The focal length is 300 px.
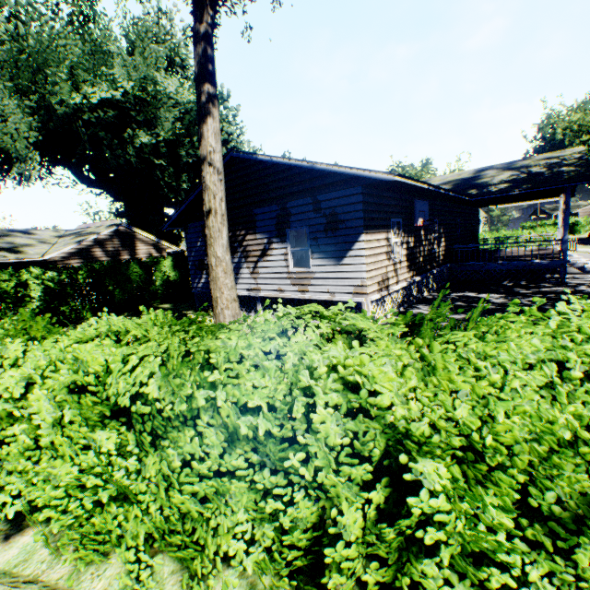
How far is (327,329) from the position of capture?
2.83m

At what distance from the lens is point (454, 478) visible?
1792 mm

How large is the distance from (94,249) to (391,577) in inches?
967

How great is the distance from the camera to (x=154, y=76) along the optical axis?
88.1ft

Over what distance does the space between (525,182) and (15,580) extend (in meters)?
19.7

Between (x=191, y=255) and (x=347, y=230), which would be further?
(x=191, y=255)

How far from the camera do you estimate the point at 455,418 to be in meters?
1.64

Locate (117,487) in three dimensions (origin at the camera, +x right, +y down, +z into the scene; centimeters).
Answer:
(-149, 161, 247)

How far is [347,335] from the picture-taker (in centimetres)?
312

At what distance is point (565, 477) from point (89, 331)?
14.9 feet

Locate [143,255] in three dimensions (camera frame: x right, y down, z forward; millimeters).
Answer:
(-13012, -3362, 25312)

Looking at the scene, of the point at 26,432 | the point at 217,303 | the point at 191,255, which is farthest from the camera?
the point at 191,255

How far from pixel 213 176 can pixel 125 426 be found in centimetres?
690

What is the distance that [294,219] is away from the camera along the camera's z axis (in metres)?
10.6

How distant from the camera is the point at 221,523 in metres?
2.12

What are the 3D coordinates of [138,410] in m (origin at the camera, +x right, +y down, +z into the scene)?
(-1.28, 0.95, 2.42)

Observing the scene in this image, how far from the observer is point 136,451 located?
102 inches

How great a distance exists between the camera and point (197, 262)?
49.5ft

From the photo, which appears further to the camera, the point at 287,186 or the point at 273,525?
the point at 287,186

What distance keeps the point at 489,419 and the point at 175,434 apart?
83.2 inches

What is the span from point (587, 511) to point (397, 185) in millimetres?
9252

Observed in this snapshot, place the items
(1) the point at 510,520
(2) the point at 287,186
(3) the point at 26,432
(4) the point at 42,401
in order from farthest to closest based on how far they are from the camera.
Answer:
(2) the point at 287,186, (3) the point at 26,432, (4) the point at 42,401, (1) the point at 510,520
